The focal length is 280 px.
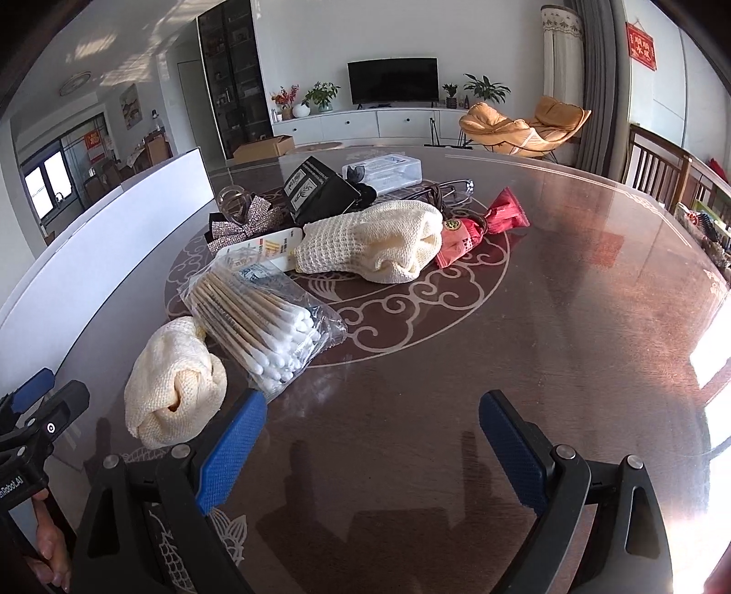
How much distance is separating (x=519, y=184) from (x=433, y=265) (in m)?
0.251

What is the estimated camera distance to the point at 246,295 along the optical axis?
0.529 feet

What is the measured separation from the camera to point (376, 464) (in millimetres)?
115

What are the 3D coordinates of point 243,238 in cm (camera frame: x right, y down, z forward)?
(-12.9, -7.6, 25.4)

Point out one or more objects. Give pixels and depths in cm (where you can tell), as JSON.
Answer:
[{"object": "clear plastic case", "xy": [389, 172]}, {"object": "dark round table", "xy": [571, 297], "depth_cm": 17.4}, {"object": "red wrapped packet", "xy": [480, 224], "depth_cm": 20.8}, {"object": "sequined bow", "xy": [247, 224], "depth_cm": 25.2}, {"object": "black packet", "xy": [320, 192], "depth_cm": 22.4}, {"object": "long white box", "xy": [114, 229]}]

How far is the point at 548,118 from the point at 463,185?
2.020 m

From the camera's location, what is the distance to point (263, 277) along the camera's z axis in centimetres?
17.1

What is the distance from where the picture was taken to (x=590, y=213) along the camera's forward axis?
271 mm

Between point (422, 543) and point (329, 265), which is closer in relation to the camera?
point (422, 543)

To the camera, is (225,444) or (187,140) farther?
(187,140)

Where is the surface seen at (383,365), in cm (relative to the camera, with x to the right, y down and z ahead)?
(0.6, 2.8, 15.3)

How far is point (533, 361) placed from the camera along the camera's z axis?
0.143 m

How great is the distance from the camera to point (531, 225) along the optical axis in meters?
0.248

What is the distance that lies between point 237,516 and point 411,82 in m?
3.056

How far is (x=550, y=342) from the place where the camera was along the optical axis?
0.150 metres

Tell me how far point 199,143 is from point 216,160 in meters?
0.792

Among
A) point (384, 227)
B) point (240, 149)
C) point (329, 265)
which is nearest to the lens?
point (384, 227)

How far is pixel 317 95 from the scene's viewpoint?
225.1 centimetres
